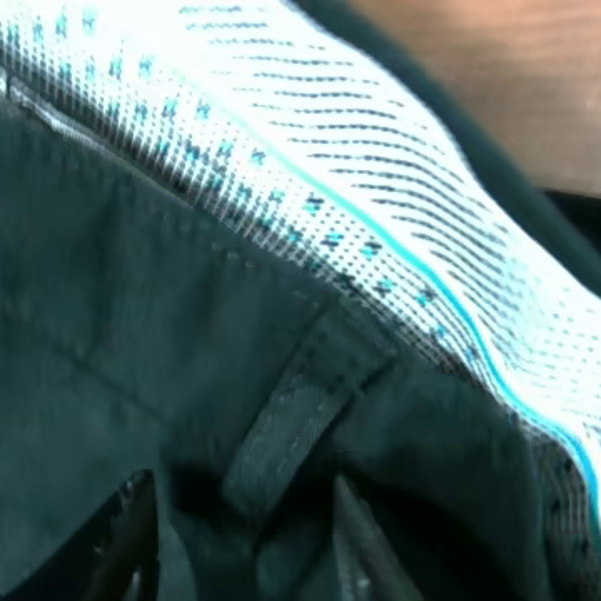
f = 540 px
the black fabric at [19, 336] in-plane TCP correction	left by 5 centimeters, up by 1 centimeter
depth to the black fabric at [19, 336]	12 centimeters
